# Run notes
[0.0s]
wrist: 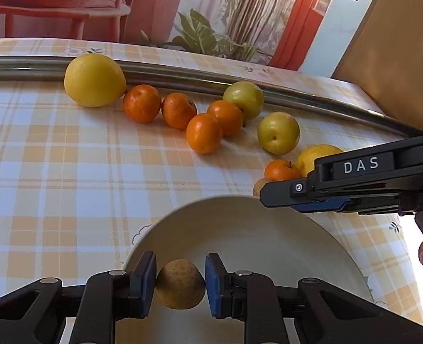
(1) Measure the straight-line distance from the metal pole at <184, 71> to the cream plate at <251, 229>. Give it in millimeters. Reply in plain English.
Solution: Best guess: 208 millimeters.
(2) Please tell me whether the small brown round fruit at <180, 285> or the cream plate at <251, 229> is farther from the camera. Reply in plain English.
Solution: The cream plate, it's more distant.
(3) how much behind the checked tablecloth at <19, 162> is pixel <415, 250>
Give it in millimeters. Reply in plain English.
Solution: by 97 millimeters
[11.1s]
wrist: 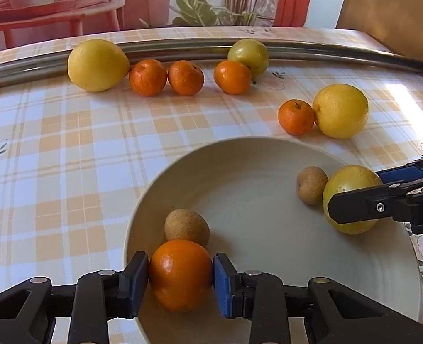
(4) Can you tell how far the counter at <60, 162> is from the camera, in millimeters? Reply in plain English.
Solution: Close to 231 millimeters.
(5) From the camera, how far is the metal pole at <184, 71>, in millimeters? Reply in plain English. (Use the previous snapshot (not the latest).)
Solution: I'd say 354 millimeters.
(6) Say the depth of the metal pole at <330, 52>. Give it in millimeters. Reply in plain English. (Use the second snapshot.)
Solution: The camera is 413 millimeters from the metal pole at <330, 52>.
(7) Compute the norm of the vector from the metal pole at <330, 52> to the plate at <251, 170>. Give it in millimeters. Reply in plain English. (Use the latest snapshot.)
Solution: Roughly 291 millimeters in a straight line.
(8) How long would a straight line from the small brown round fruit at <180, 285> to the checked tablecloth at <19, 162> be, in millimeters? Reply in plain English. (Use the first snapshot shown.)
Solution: Approximately 181 millimeters.
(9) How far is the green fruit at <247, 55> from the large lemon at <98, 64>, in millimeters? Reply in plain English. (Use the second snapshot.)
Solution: Somewhere around 159 millimeters.
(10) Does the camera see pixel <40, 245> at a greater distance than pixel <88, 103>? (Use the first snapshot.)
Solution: Nope.
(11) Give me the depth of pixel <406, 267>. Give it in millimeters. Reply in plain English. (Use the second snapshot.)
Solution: Roughly 182 millimeters.
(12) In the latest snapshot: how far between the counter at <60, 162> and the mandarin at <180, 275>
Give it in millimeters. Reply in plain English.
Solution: approx 156 millimeters
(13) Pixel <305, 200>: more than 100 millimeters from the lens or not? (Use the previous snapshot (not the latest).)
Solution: Yep.
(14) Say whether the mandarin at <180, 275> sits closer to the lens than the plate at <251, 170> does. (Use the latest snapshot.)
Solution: Yep.
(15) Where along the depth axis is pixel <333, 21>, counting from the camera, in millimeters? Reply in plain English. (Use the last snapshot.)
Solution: About 847 millimeters from the camera.
